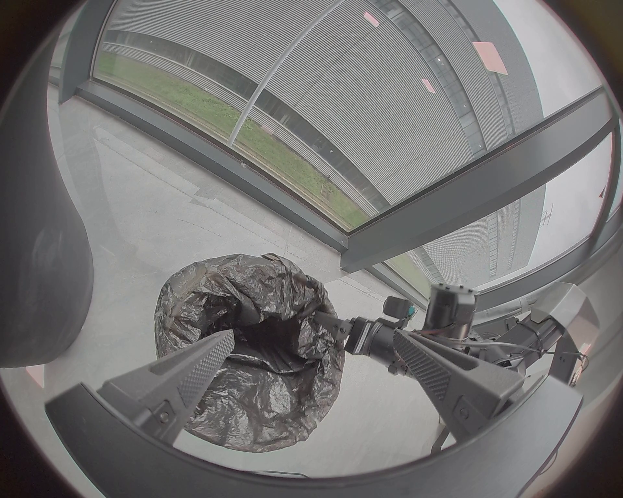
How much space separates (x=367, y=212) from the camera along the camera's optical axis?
2.119ft

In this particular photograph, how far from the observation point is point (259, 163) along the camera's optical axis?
0.52 m

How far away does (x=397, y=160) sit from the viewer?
45.7 centimetres

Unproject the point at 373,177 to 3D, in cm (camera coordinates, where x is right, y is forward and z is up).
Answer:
(20.9, 52.0, 24.2)

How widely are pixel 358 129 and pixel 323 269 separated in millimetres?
479

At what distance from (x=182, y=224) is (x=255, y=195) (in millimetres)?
247

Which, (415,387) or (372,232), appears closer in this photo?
(372,232)

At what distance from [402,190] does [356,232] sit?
10.08 inches

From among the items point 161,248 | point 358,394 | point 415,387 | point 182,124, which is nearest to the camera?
point 161,248

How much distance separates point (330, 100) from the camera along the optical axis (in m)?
0.35

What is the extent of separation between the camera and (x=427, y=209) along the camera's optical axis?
0.48m

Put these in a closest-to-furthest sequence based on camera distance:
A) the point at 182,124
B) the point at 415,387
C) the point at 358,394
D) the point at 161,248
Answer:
1. the point at 161,248
2. the point at 182,124
3. the point at 358,394
4. the point at 415,387

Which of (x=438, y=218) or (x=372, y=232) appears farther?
(x=372, y=232)

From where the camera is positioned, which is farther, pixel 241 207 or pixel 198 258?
pixel 241 207

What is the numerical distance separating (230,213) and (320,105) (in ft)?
1.28

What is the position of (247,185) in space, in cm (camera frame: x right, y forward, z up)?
(-20.5, 49.7, 20.3)

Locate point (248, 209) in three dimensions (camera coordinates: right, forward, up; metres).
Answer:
(-0.200, 0.507, 0.128)

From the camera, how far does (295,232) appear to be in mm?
603

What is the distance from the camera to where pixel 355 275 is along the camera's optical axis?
2.468 ft

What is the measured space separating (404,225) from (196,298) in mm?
601

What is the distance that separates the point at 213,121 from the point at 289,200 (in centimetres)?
37.1

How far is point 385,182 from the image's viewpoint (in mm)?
528

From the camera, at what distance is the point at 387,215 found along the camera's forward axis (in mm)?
612
